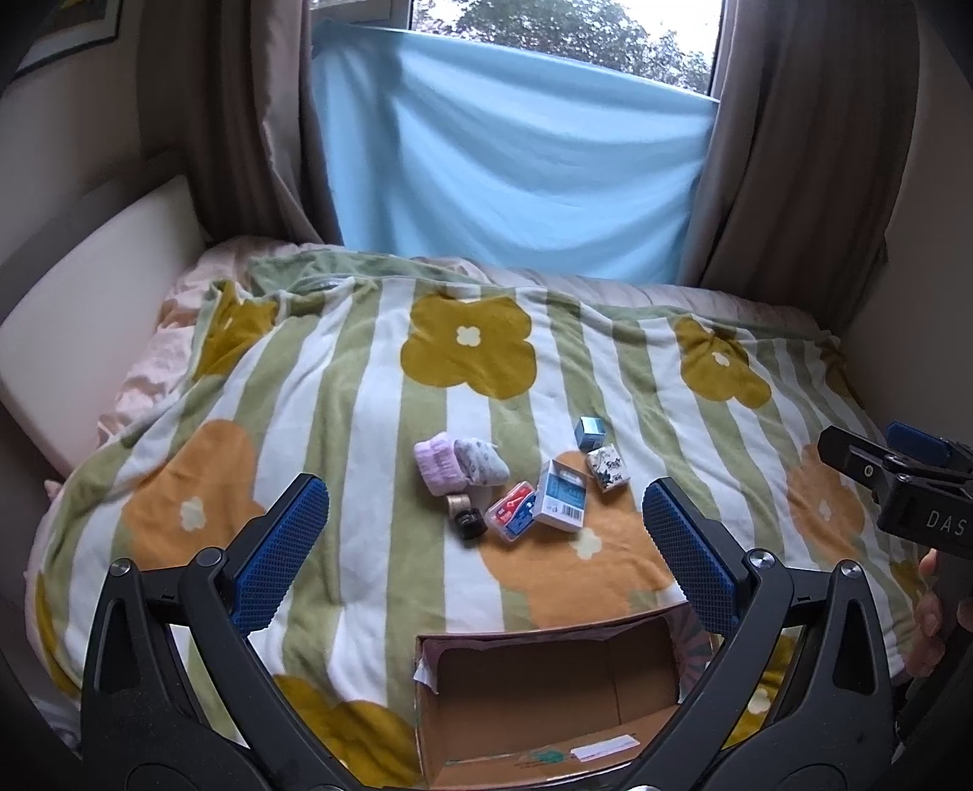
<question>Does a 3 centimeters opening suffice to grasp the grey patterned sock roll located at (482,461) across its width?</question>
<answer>No.</answer>
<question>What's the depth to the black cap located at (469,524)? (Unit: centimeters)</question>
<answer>About 46.2 centimeters.</answer>
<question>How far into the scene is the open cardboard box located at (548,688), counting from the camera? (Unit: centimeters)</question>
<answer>About 32.2 centimeters.</answer>
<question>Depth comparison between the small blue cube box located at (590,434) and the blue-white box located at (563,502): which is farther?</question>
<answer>The small blue cube box.</answer>
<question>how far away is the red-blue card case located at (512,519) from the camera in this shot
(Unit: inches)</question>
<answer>About 18.4 inches.</answer>
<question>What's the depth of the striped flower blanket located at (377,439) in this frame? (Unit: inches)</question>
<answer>About 20.4 inches.</answer>
